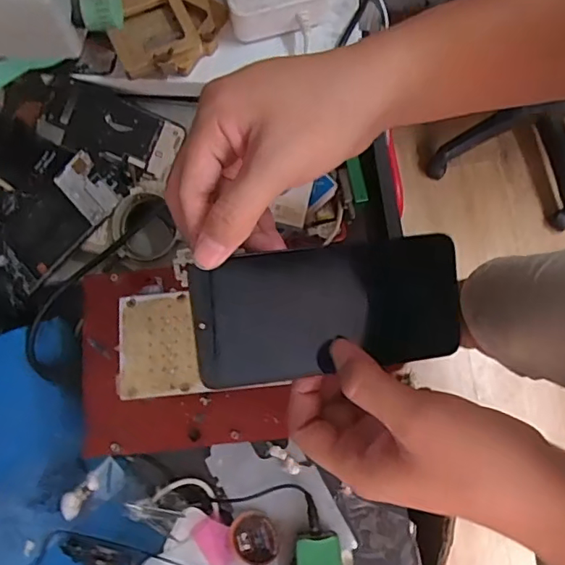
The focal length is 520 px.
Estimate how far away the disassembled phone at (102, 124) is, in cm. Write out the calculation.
Edges: (46, 103), (178, 150)
Real size across the view ≈ 14.6 cm
Size in pixels = √((178 − 46)² + (150 − 103)²) = 140 px
Depth = focal length × real size / size in pixels = 520 × 14.6 / 140 = 54.2 cm
